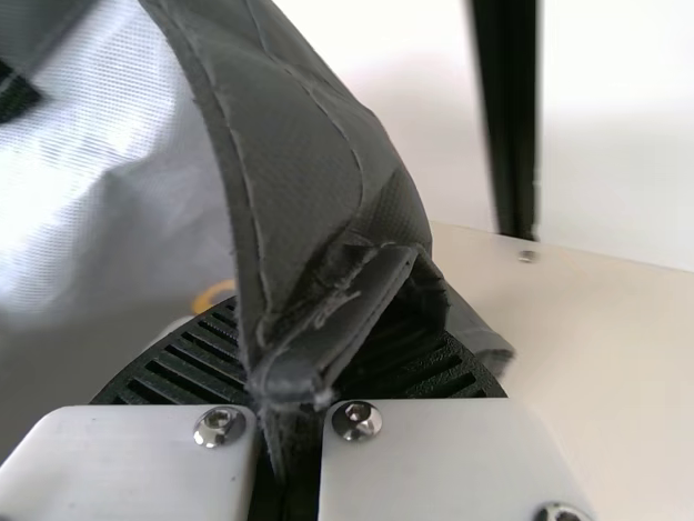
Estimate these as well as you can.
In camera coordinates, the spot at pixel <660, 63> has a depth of 24 cm.
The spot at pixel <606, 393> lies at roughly 35 cm from the camera.
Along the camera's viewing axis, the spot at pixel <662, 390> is 33 cm out.
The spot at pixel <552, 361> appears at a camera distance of 37 cm.
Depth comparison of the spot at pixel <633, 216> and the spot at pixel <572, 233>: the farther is the spot at pixel <572, 233>.
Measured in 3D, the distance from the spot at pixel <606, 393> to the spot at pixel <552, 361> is 5 cm.
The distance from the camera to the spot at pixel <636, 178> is 31 cm.
